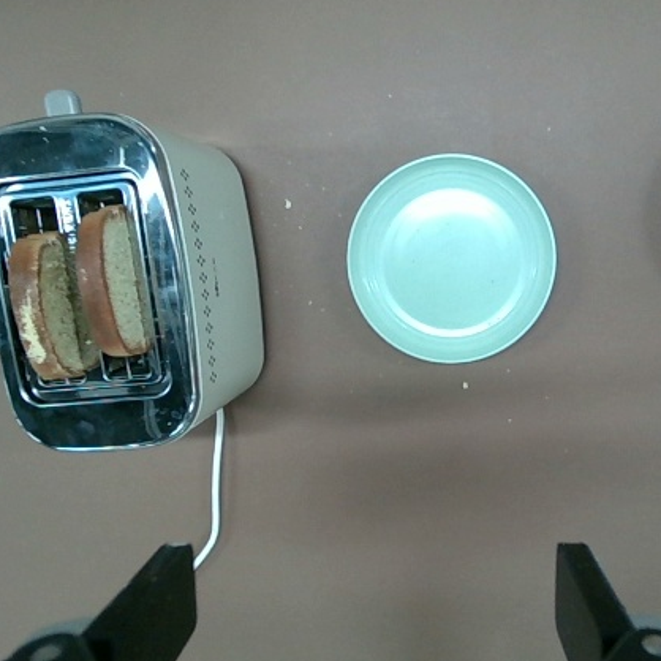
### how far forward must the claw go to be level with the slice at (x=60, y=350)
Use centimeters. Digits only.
26.5

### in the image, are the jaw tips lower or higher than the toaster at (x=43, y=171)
lower

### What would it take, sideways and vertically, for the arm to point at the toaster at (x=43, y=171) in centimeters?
left: 25.8, then up: 14.8

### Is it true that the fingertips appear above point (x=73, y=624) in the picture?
yes

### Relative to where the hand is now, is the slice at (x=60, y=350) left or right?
left

